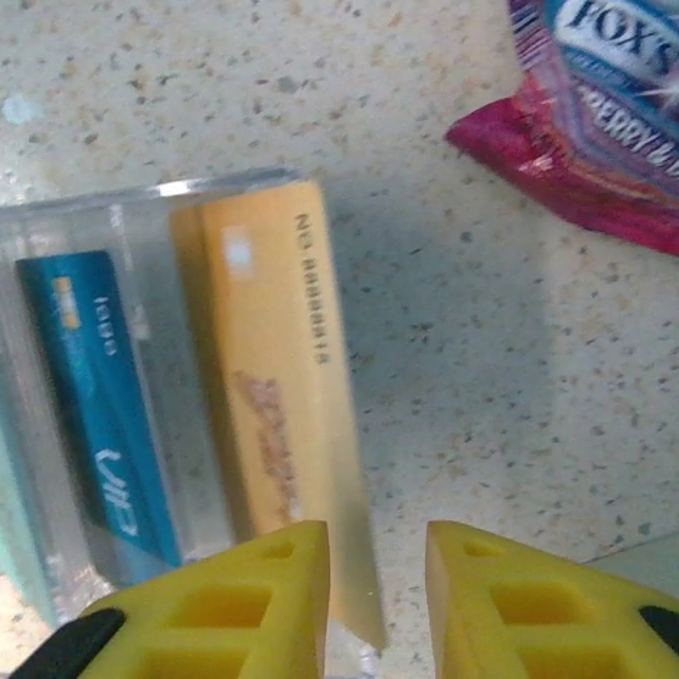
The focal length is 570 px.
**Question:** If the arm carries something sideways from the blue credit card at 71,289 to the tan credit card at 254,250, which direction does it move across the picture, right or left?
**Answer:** right

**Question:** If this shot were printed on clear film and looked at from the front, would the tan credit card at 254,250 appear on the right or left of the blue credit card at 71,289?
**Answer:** right

